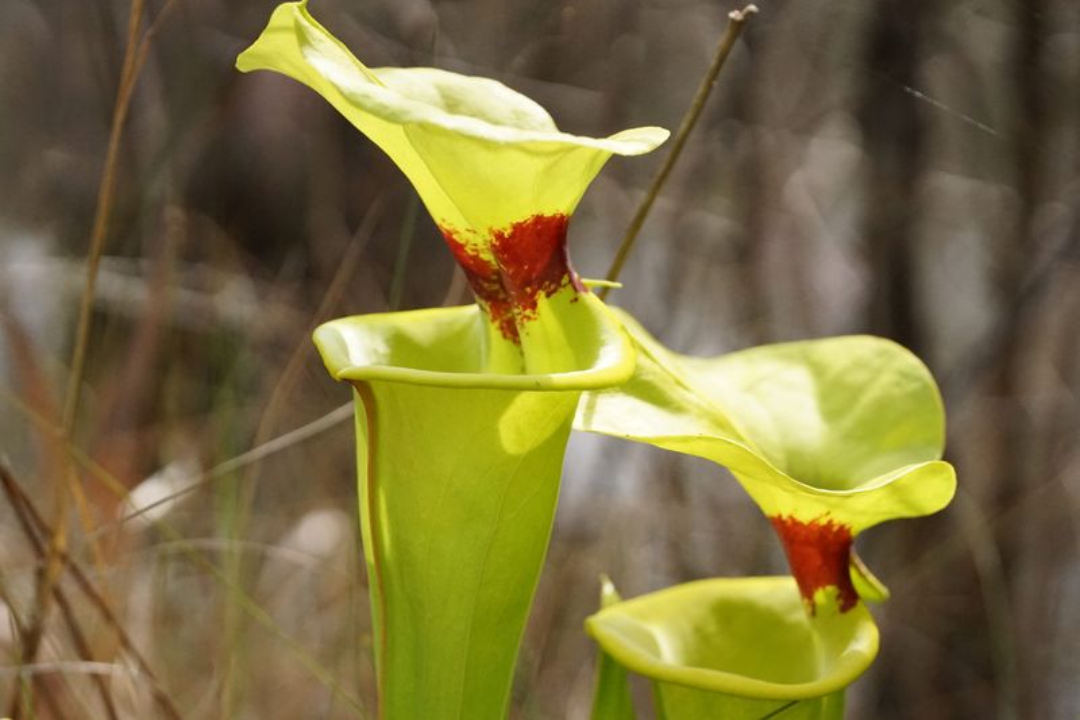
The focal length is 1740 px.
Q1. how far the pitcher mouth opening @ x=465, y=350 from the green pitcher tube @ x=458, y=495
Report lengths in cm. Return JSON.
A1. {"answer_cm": 4.5}

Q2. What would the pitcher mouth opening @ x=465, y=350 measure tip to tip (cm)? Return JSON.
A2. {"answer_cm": 6.8}

